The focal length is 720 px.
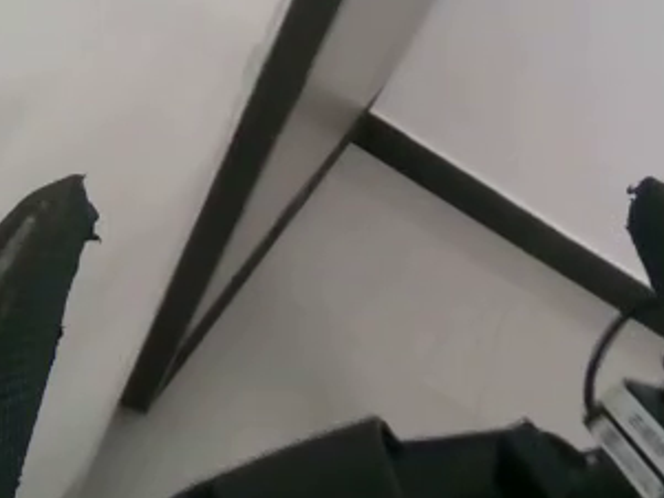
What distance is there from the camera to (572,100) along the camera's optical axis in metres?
1.073

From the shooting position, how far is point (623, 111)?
41.89 inches

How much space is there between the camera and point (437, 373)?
1.145 m

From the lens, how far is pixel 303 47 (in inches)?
16.59

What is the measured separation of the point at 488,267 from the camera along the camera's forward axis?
1.338m

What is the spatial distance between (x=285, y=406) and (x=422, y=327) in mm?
310

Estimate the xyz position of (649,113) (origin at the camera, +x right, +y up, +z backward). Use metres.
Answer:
(0.463, 0.200, -1.057)

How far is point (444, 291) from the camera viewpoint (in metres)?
1.269

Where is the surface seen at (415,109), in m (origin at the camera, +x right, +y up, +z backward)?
(0.131, 0.225, -1.147)

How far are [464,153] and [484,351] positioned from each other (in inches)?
13.19

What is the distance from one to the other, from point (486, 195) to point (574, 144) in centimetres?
17.1

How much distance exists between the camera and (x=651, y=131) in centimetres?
107.4

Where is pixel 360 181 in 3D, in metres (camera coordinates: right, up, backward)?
(0.049, 0.125, -1.322)

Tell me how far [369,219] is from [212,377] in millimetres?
443

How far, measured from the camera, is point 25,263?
100mm

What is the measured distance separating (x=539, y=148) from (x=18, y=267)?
3.615 feet

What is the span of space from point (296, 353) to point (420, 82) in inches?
18.07

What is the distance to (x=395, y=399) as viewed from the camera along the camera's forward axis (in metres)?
1.079
